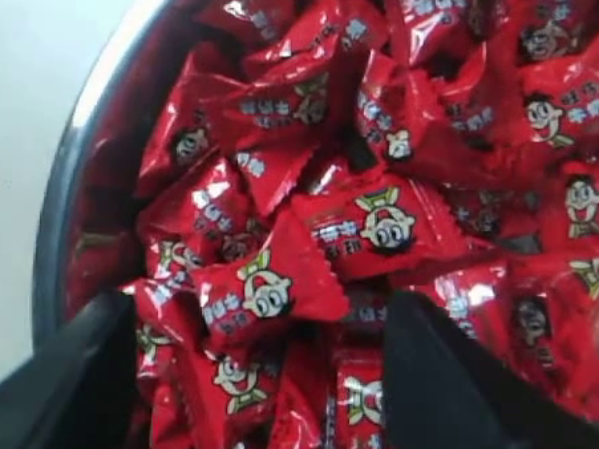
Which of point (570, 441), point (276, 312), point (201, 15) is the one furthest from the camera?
point (201, 15)

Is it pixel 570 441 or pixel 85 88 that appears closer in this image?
pixel 570 441

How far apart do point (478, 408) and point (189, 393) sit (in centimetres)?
10.9

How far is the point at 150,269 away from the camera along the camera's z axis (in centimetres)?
18.1

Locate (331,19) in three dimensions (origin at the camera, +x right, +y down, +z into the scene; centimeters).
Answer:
(0.8, -5.2, 16.4)

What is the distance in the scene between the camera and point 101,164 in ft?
0.583

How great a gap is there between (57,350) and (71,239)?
83mm

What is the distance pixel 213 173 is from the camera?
17.8 cm

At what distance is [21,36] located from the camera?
0.702 feet

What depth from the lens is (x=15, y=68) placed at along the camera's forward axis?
8.42 inches

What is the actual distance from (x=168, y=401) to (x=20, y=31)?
0.435 ft

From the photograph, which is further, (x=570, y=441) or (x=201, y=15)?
(x=201, y=15)

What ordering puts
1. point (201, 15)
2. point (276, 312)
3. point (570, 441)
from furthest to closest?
point (201, 15) → point (276, 312) → point (570, 441)

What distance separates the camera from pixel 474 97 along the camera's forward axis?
0.167 meters

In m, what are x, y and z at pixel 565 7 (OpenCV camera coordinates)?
(0.067, -0.055, 0.165)

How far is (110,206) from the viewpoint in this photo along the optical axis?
18.5 cm

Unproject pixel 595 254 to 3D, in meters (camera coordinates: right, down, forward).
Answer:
(0.070, 0.007, 0.161)

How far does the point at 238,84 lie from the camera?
15.6 centimetres

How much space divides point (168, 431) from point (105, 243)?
0.053m

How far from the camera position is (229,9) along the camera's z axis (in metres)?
0.170

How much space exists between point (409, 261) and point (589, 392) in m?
0.045

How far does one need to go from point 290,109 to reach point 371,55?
0.025m

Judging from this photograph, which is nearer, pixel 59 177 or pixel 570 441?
pixel 570 441
